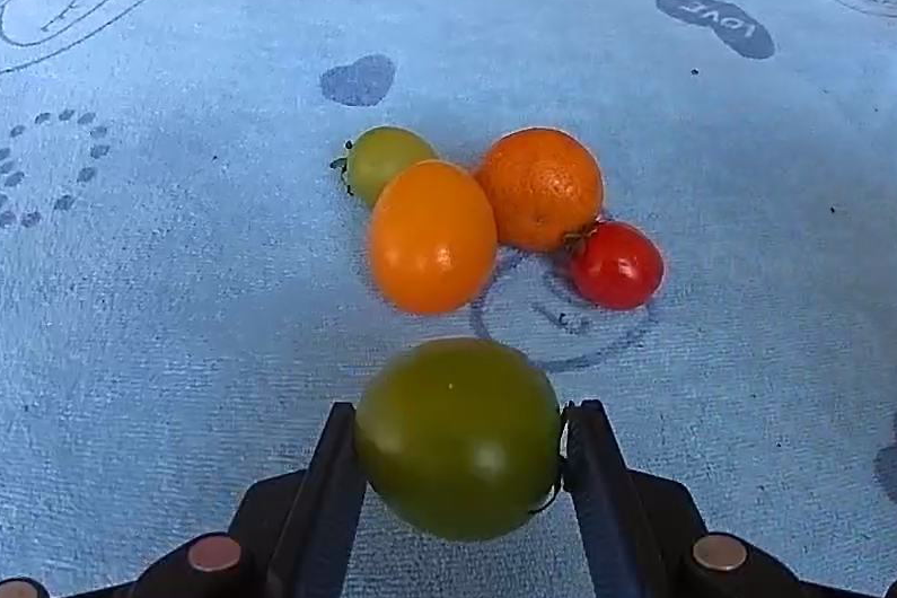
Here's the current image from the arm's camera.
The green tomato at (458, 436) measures 3.2 cm across.
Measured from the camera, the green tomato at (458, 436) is 10.0 cm away.
